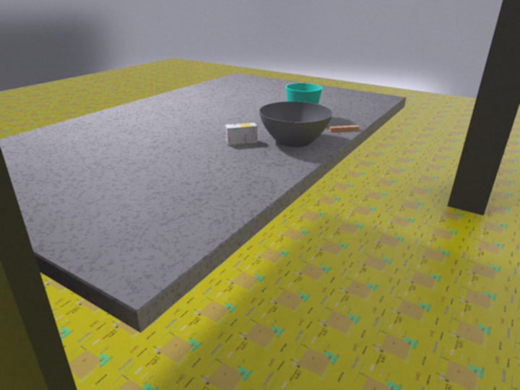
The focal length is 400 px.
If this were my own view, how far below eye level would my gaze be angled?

28 deg

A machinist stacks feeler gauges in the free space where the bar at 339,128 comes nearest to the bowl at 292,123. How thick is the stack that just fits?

4.6 centimetres

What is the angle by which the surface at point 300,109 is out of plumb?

21 deg

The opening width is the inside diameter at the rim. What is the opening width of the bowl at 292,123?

13.9 centimetres

